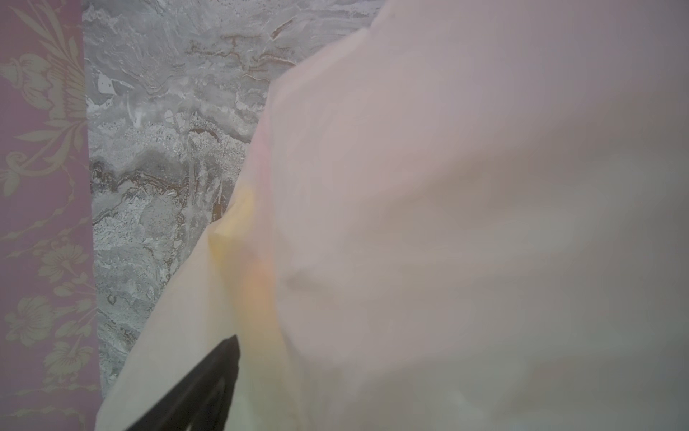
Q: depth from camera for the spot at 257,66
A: 22.7 cm.
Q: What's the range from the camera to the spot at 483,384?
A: I'd estimate 6.9 cm.
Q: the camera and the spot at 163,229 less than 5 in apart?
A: no
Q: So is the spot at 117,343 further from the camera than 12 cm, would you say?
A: yes
